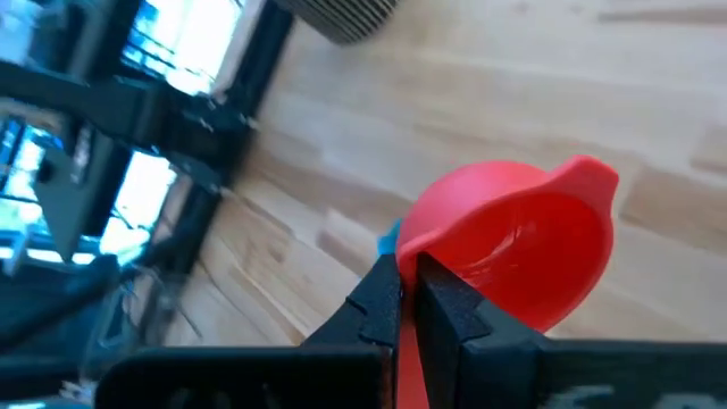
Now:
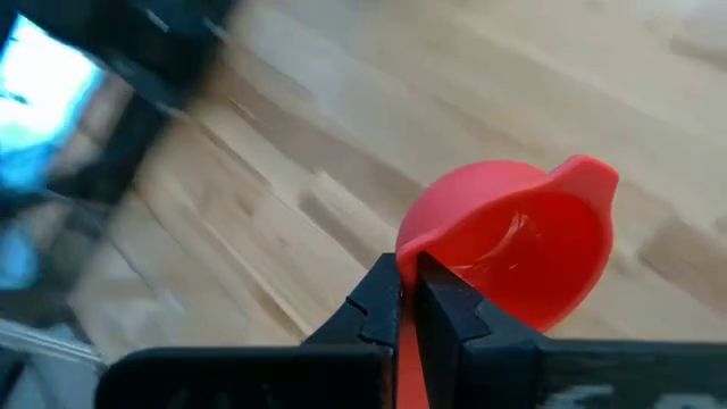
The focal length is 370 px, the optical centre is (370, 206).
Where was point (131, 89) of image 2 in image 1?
[192, 181]
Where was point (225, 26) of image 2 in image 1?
[255, 117]
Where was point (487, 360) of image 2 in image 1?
on the gripper
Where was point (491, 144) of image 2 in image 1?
[464, 150]
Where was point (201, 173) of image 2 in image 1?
[244, 235]
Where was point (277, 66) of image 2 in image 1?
[293, 135]
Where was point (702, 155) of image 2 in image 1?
[658, 105]
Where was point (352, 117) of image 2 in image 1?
[351, 159]
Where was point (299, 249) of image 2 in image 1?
[320, 283]
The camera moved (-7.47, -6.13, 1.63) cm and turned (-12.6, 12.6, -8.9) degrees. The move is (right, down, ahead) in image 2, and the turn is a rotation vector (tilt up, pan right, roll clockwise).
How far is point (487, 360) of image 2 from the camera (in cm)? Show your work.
Match in image 1: it moves with the camera, so can't triangulate
Estimated depth ≈ 5.0 cm
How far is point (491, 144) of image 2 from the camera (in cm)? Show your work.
Match in image 1: (464, 150)
Lens distortion: small
Corrected for the turn = (464, 150) rotated by (12.6, -12.6, 8.9) degrees = (398, 76)
Parallax in x = 398 − 491 = -93 px
Pixels from centre = 398 − 370 = 28 px
Depth = (focal length × move right − pixels from centre × move ahead) ÷ parallax = (370 × (-7.47) − 28 × 1.63) ÷ (-93) = (-2763.9 − 45.64) ÷ (-93) = -2809.54 ÷ (-93) = 30.2 cm
